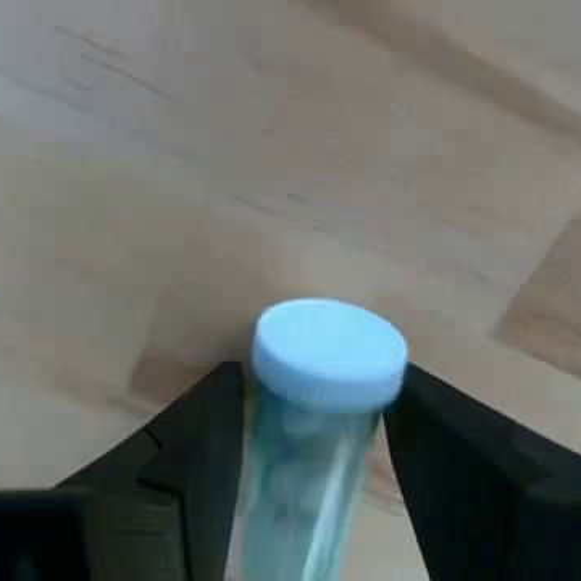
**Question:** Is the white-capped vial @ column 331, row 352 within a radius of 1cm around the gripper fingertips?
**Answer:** No

